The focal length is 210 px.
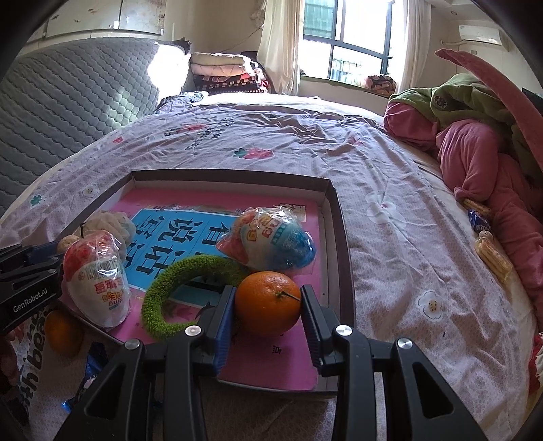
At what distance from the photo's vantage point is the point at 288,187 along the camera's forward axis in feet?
0.817

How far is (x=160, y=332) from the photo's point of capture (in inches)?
4.08

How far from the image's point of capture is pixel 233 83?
4.556 ft

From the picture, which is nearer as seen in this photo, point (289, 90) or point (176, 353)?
point (176, 353)

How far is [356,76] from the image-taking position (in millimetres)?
2077

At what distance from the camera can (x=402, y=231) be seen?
0.227 meters

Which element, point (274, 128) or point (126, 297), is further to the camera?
point (274, 128)

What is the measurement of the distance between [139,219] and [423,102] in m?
0.972

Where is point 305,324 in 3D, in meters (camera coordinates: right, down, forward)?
(0.018, 0.042, 0.095)

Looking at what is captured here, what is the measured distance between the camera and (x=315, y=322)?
8.1cm

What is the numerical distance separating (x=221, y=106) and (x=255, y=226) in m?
0.805

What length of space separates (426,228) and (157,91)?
4.723 ft

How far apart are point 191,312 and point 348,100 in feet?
9.438

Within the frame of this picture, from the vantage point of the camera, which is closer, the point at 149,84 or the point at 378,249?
the point at 378,249

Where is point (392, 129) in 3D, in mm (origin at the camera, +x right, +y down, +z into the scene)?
(482, -424, 636)

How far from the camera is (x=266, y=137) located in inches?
17.25

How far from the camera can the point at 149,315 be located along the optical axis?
0.114m

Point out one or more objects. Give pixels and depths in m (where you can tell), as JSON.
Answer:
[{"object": "green ring", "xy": [170, 288]}, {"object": "orange", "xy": [268, 303], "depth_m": 0.098}]
